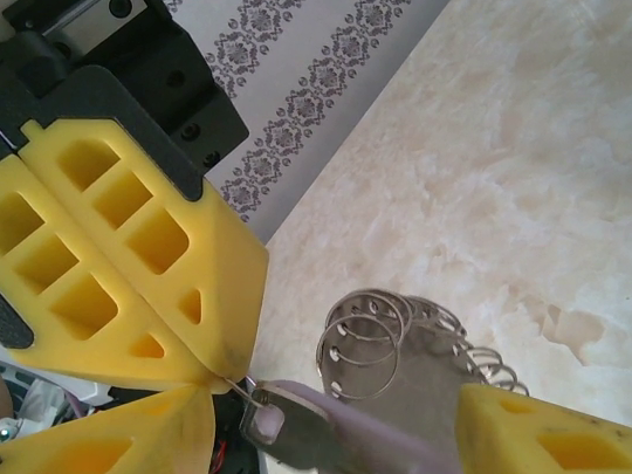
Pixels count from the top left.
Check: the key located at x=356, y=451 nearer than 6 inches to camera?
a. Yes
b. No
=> a.
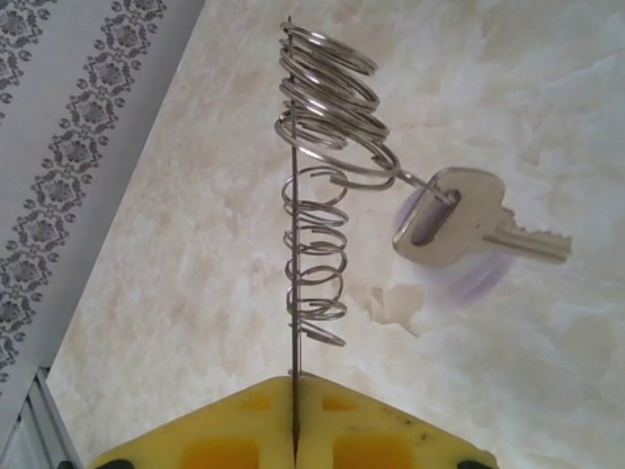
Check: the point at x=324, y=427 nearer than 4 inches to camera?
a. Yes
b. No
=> a.
